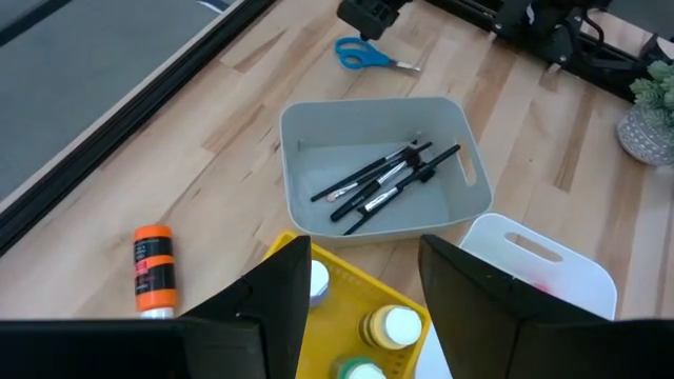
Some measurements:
- If the image were wrongly displayed as its mirror image, which way would one look from the scissors to find the orange bottle at <153, 248>, right or left?
- right
- If the camera faces along -z, as in OpenGL, which would have the larger z coordinate, the orange bottle at <153, 248> or the scissors?
- the orange bottle
- If this photo were flipped left-to-right, would the orange bottle at <153, 248> be to the right or left of the scissors?
- right
- If a depth image from this camera shows near things brighter, would the orange bottle at <153, 248> appear darker than the scissors?
- no
- Turn the image a quarter turn anticlockwise: which of the scissors or the orange bottle at <153, 248> is then nearer the right-hand edge?
- the orange bottle
